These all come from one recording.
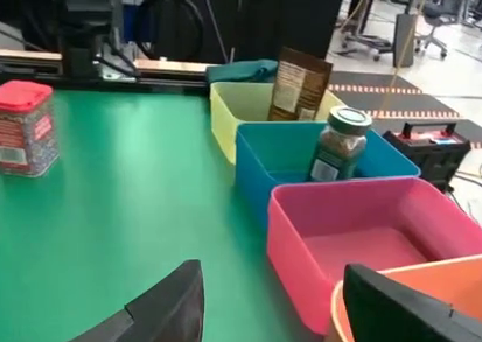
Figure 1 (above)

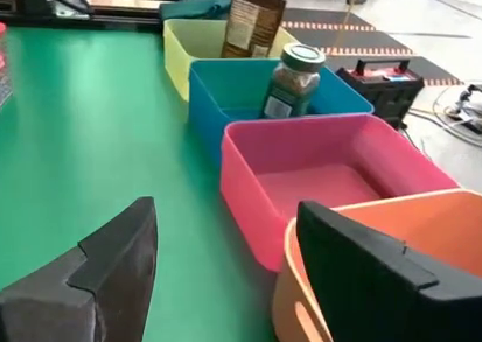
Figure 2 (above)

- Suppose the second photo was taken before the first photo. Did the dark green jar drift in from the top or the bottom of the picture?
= the top
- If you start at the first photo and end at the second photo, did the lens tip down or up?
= down
